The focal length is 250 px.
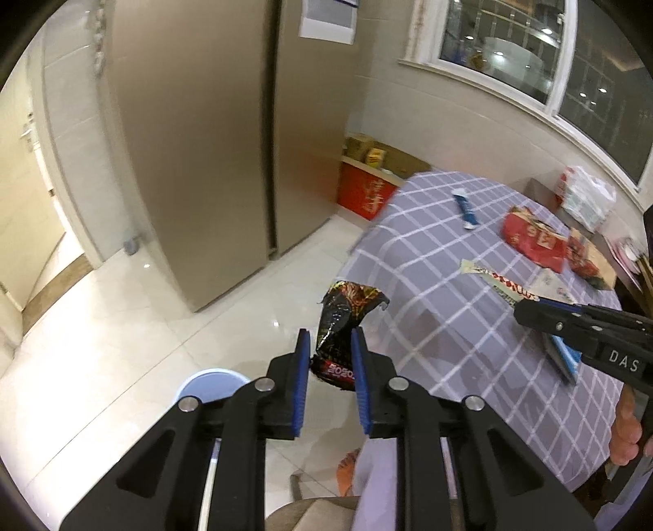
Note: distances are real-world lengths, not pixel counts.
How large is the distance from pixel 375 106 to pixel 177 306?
144.1 centimetres

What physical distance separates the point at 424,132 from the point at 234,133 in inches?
38.92

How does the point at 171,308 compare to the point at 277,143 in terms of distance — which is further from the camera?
the point at 171,308

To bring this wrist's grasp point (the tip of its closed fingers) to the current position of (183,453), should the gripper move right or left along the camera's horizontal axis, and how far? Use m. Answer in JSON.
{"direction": "left", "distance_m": 0.037}

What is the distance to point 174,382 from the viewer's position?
0.720 meters

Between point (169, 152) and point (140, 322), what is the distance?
2.459 ft

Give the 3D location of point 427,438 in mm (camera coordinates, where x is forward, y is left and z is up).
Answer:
(51, -25, -43)

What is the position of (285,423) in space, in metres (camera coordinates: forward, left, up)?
(0.062, 0.012, -0.043)

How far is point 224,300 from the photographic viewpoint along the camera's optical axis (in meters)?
0.980

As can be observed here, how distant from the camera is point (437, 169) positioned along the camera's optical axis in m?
1.192

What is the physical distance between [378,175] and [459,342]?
3.753ft

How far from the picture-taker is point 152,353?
2.512 feet

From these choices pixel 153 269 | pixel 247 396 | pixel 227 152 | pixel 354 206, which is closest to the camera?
pixel 247 396

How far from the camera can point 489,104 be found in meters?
0.799

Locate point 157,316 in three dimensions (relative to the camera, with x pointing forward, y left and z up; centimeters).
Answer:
(87.5, 72.6, -18.4)

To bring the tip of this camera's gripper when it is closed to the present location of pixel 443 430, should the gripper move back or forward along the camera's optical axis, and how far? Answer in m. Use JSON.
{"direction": "back", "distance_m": 0.071}

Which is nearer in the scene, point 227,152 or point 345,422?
point 227,152

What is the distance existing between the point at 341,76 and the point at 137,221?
983 millimetres

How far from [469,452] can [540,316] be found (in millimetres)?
112

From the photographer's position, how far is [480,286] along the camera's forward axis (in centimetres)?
22.4

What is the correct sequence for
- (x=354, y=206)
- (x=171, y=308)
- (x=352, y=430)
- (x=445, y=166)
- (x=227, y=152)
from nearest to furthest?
(x=227, y=152) → (x=352, y=430) → (x=171, y=308) → (x=445, y=166) → (x=354, y=206)

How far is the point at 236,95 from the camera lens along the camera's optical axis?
0.523 m

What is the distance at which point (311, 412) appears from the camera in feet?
2.414

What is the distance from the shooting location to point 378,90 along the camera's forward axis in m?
1.107

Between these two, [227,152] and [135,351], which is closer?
[227,152]

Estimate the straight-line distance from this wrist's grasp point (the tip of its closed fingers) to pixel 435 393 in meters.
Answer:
0.096

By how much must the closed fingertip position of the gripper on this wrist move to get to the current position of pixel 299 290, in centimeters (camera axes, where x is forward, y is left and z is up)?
(93.2, 12.4, -4.1)
